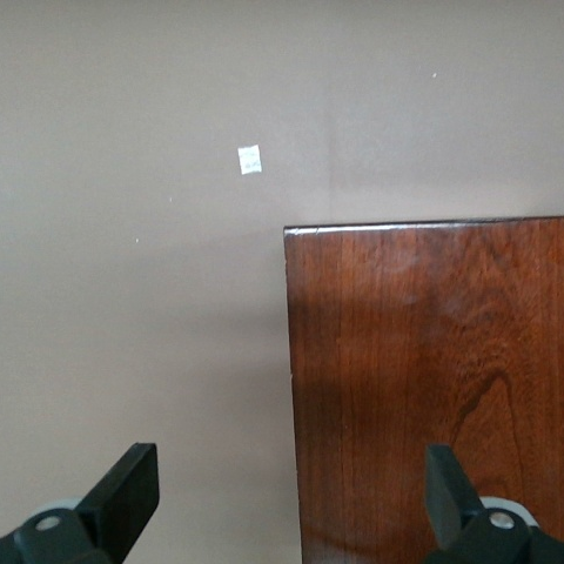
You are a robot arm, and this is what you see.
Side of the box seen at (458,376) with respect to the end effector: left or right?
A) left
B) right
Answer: B
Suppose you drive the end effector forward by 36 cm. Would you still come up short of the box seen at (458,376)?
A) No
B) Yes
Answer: A
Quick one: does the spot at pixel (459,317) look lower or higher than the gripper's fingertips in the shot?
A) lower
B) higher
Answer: B
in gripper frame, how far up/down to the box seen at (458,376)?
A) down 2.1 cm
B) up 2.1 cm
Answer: A
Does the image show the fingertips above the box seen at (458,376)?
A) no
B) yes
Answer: A
